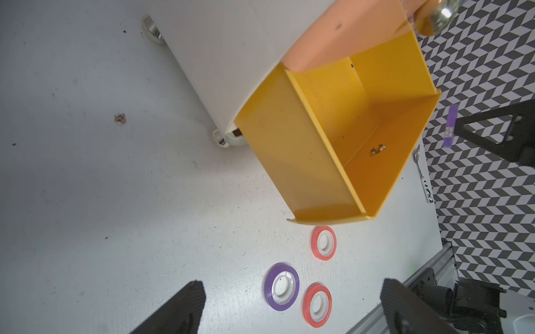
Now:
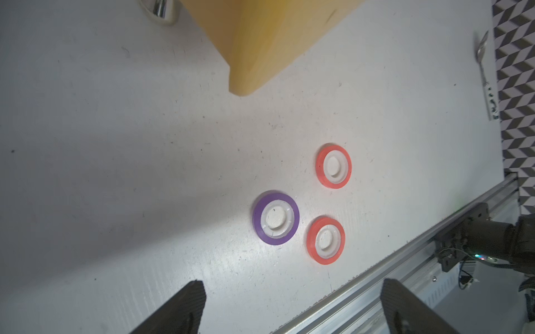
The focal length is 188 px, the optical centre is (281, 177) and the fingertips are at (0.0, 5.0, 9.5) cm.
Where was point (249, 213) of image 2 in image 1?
[262, 282]
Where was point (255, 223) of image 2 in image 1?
[266, 291]
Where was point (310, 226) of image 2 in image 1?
[306, 293]
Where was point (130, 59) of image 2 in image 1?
[196, 168]
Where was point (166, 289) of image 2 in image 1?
out of view
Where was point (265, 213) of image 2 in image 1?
[275, 282]
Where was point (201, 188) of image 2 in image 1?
[230, 262]
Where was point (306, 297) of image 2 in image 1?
out of view
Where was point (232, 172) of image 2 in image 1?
[253, 249]
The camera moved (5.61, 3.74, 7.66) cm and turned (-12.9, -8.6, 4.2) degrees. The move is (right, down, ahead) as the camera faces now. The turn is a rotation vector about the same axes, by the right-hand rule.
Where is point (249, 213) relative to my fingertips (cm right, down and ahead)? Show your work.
In image 1: (262, 282)
Lens distortion: small
With the camera's turn undone = (262, 282) rotated by (12.9, 8.6, -4.2) degrees = (296, 232)
Disparity in x = 296 − 249 = 47 px
Pixels from centre = 296 − 281 = 15 px
Depth = (focal length × move right − pixels from centre × move ahead) / disparity = (188 × 5.61 − 15 × 7.66) / 47 = (1054.68 − 114.9) / 47 = 939.78 / 47 = 20.0 cm
Right of the camera ≈ -3.5 cm
Down from the camera ≈ 3.6 cm
From the fingertips = (right, down, depth) − fingertips = (-3.5, 3.6, 20.0) − (0.0, 5.0, 9.5) = (-3.5, -1.4, 10.5) cm
If I closed now, would that point be between the fingertips? no
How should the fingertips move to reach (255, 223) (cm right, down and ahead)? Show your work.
In image 1: (266, 291)
Lens distortion: small
With the camera's turn undone = (266, 291) rotated by (12.9, 8.6, -4.2) degrees = (301, 239)
Disparity in x = 301 − 255 = 46 px
Pixels from centre = 301 − 281 = 20 px
Depth = (focal length × move right − pixels from centre × move ahead) / disparity = (188 × 5.61 − 20 × 7.66) / 46 = (1054.68 − 153.2) / 46 = 901.48 / 46 = 19.6 cm
Right of the camera ≈ -2.8 cm
Down from the camera ≈ 4.5 cm
From the fingertips = (right, down, depth) − fingertips = (-2.8, 4.5, 19.6) − (0.0, 5.0, 9.5) = (-2.8, -0.5, 10.1) cm
If I closed now, would that point be between the fingertips? no
